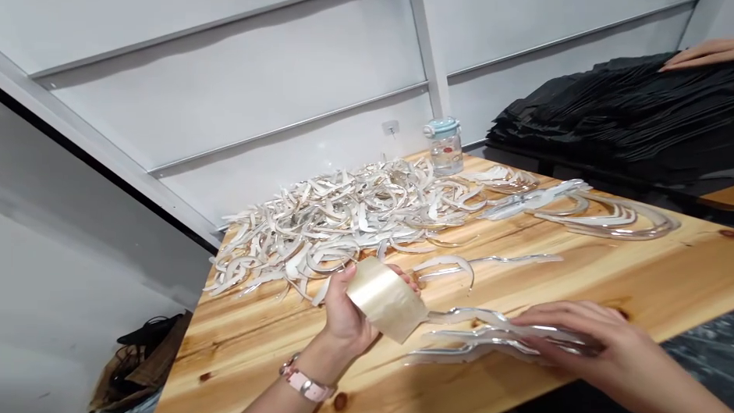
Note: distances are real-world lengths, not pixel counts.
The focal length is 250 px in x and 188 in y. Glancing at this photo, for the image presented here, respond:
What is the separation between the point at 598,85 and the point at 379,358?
0.81 metres

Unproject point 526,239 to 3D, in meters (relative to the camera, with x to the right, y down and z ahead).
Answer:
(0.251, 0.068, 0.393)

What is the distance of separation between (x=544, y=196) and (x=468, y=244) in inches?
7.86

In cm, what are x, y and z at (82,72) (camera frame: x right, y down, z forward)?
(-62.2, -39.3, 52.7)

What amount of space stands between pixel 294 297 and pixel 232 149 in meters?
0.59

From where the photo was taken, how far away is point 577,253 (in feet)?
1.13

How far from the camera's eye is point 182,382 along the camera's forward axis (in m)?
0.33

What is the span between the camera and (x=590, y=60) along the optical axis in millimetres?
801

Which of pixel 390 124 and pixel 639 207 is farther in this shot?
pixel 390 124

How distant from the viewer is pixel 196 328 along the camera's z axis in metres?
0.41

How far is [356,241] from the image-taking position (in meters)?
0.47

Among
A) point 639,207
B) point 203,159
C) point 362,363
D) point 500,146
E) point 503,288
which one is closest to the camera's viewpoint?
point 362,363

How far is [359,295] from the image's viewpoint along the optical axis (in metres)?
0.27

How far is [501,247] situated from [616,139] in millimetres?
370

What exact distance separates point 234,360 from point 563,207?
1.962ft

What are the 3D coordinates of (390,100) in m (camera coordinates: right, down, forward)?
(0.069, -0.427, 0.740)

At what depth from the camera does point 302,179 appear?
0.83 metres

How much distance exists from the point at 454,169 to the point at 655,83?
391 millimetres

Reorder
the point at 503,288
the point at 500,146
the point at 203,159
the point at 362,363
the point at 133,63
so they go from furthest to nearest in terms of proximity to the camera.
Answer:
1. the point at 500,146
2. the point at 203,159
3. the point at 133,63
4. the point at 503,288
5. the point at 362,363

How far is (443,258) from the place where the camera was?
38.8cm

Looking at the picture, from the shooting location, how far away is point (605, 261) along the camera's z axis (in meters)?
0.32

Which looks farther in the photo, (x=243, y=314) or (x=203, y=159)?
(x=203, y=159)

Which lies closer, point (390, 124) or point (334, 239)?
point (334, 239)
